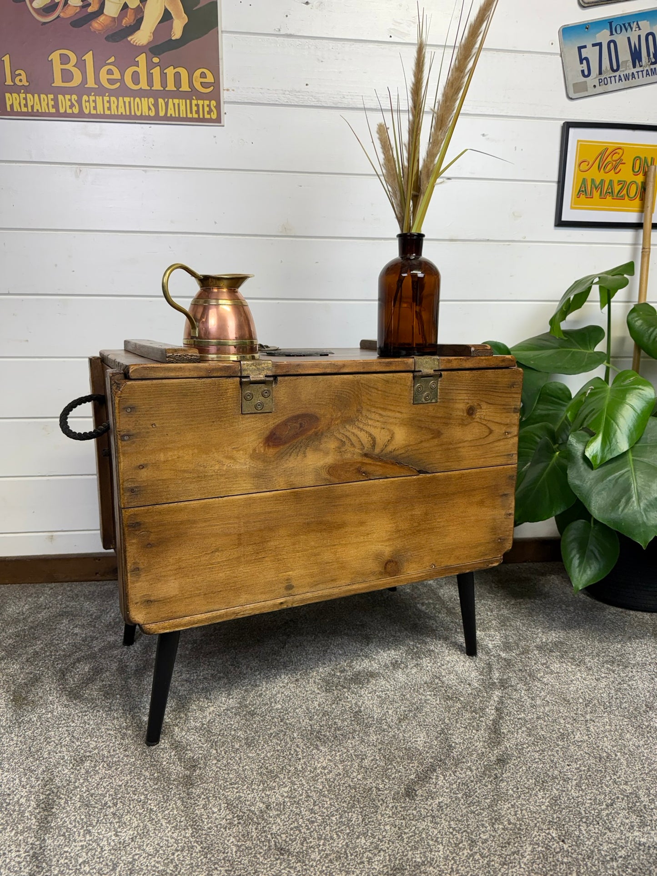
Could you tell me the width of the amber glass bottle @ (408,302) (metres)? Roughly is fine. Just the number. 0.1
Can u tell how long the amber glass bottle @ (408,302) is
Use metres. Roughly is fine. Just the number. 0.2
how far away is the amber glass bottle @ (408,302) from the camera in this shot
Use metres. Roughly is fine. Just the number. 1.5
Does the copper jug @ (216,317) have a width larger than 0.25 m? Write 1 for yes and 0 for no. 0
